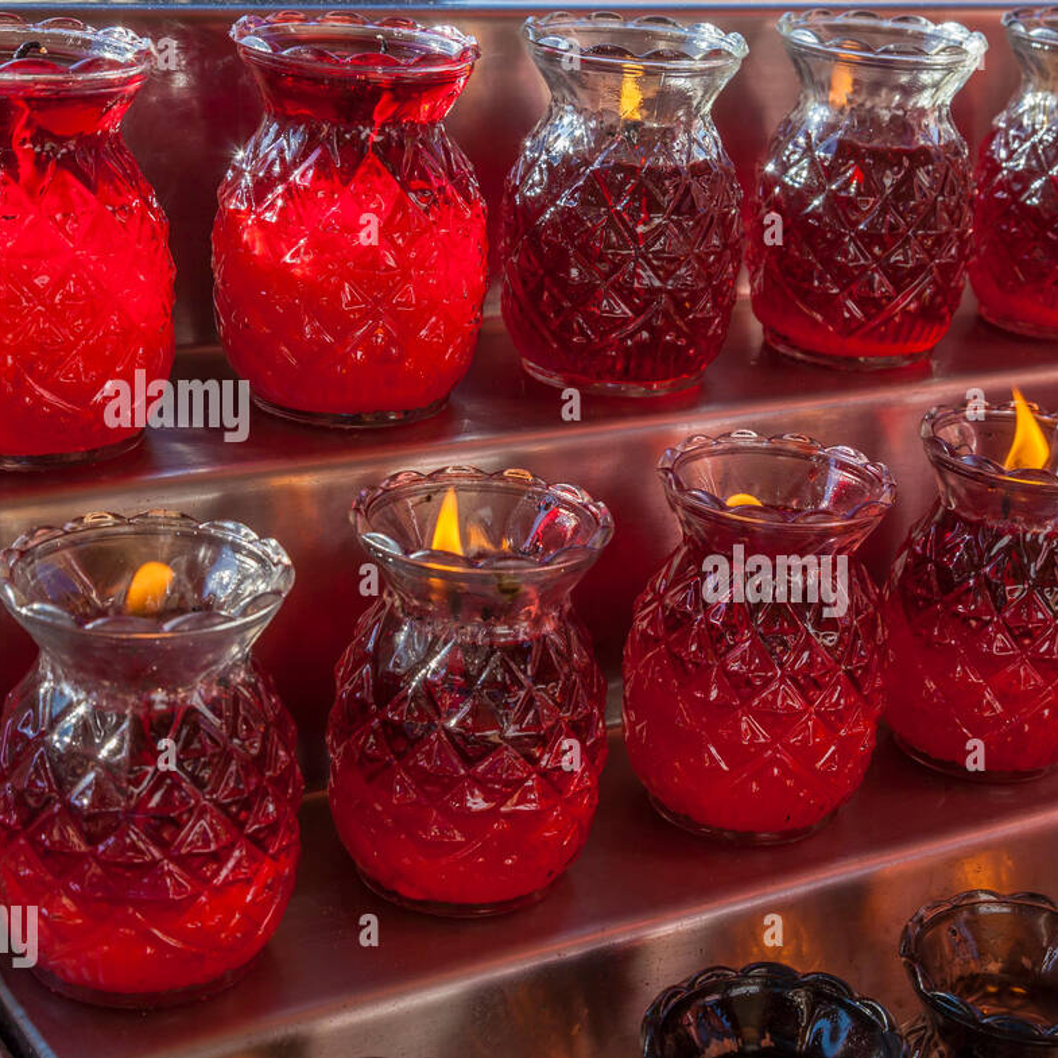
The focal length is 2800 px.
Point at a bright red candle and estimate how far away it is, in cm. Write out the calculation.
Position in the image: (143, 759)
Endpoints: (143, 518), (146, 1004)
Size in the image = √((146 − 143)² + (1004 − 518)²) = 486 px
Real size ≈ 10.9 cm
Depth = focal length × real size / size in the image = 2800 × 10.9 / 486 = 62.8 cm
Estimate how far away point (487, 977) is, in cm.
68.0
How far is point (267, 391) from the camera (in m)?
0.728
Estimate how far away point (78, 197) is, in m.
0.659
